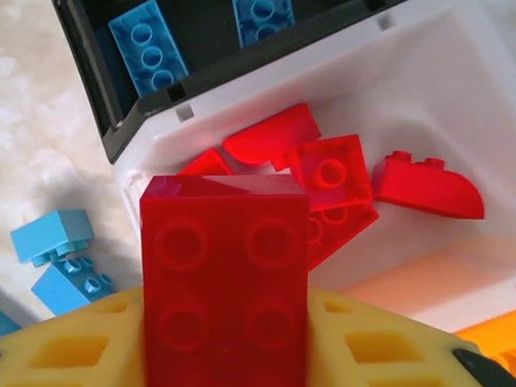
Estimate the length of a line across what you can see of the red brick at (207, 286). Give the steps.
Real size ~ 3.1 cm
Edges: (144, 286), (307, 286)
Apparent size = 307 - 144 = 163 px
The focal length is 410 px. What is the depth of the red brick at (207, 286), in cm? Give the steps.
Depth = focal length * real size / apparent size = 410 * 3.1 / 163 = 7.8 cm
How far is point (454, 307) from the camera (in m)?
0.148
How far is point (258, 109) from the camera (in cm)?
18.8
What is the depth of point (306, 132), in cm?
20.5
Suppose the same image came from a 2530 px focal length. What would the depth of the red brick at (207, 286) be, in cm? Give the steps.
Depth = focal length * real size / apparent size = 2530 * 3.1 / 163 = 48.1 cm
